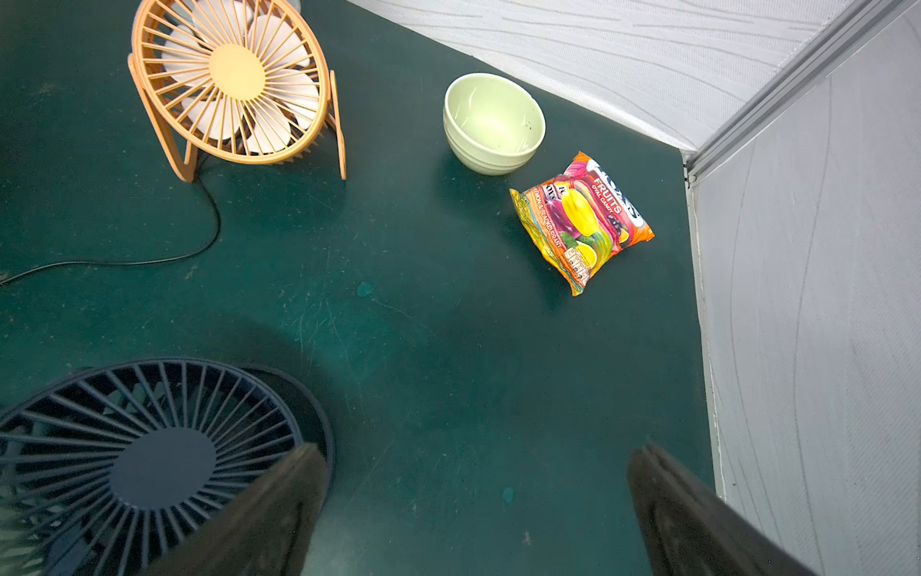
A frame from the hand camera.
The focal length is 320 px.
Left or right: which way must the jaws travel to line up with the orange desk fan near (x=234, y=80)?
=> Easy: left.
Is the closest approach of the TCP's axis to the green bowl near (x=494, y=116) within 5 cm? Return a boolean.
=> False
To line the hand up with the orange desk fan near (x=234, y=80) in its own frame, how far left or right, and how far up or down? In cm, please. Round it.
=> Shift 20 cm to the left and 11 cm up.
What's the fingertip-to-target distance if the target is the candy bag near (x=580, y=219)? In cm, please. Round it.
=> 31 cm in a straight line.
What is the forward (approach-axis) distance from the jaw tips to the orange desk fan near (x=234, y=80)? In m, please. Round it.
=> Close to 0.24 m.
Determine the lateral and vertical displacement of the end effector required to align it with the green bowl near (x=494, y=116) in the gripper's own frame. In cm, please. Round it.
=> In the gripper's frame, pointing the fingers straight at the green bowl near (x=494, y=116) calls for a shift of 3 cm to the right and 8 cm up.
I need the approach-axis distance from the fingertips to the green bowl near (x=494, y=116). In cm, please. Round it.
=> About 40 cm along the axis.
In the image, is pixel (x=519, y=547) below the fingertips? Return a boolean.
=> True.
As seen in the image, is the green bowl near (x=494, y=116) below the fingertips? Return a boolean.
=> False.
